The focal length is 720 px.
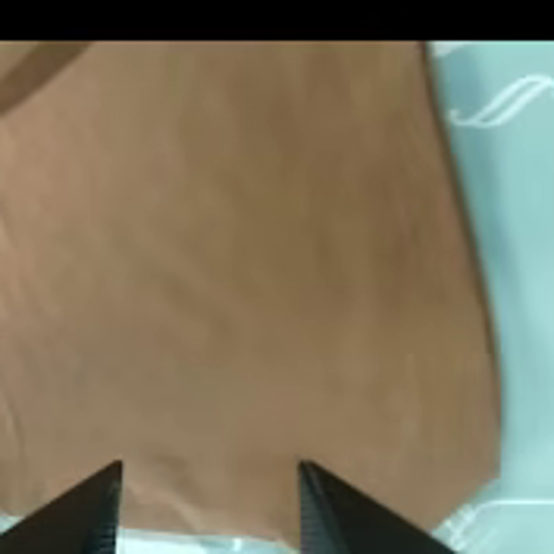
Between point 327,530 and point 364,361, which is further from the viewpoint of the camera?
point 364,361

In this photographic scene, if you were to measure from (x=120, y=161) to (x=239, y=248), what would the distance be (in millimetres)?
74

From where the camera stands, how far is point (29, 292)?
37.5 centimetres

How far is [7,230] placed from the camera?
1.241 feet

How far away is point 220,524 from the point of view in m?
0.318

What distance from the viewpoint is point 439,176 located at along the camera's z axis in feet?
0.746

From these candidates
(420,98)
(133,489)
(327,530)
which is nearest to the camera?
(327,530)

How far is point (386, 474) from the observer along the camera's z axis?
0.846 ft

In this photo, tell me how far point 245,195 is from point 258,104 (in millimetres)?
33

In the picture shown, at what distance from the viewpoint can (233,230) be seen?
0.922 ft

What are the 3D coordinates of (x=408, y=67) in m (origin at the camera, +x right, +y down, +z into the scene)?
(0.039, -0.062, 0.227)

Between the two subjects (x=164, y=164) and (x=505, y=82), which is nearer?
(x=505, y=82)

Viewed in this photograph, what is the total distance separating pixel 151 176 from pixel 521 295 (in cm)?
15.7

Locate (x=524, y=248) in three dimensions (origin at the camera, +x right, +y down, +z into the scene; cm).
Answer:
(7.0, -0.8, 21.6)

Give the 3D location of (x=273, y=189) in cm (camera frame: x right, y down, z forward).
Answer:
(-0.1, -3.2, 26.6)

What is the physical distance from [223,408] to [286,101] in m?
0.126

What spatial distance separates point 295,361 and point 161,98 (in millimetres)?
118

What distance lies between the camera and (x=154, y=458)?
33.3 centimetres

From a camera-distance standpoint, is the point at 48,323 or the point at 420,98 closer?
the point at 420,98

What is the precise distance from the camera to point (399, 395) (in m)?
0.249

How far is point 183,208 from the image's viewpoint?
296 millimetres

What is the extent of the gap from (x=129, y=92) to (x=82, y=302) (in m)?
0.105

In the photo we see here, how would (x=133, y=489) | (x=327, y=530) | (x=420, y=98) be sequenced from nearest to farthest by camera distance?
1. (x=327, y=530)
2. (x=420, y=98)
3. (x=133, y=489)
